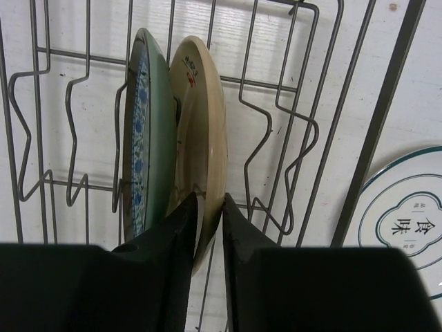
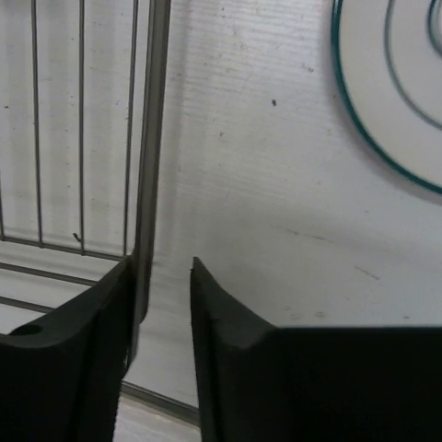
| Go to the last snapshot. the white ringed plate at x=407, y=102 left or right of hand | right |
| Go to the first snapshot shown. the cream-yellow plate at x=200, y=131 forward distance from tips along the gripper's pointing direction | 1.2 inches |
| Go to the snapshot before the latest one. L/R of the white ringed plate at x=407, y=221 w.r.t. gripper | right |
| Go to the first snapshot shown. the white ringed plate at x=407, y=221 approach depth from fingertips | 2.2 inches |
